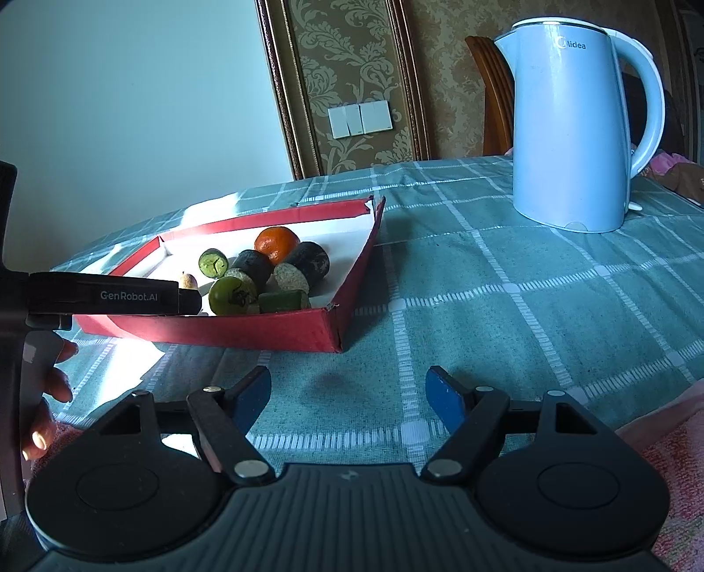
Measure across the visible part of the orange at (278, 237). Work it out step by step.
Real size ≈ 3.1 cm
Endpoints: (264, 254), (288, 228)
Size in pixels = √((288 − 264)² + (254 − 228)²) = 35 px
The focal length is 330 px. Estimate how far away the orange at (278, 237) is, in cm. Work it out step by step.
Depth = focal length × real size / size in pixels = 330 × 3.1 / 35 = 29.2 cm
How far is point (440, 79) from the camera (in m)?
0.85
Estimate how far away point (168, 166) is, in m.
0.81
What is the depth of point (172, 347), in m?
0.23
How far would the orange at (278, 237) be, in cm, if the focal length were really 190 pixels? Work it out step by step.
Depth = focal length × real size / size in pixels = 190 × 3.1 / 35 = 16.8 cm
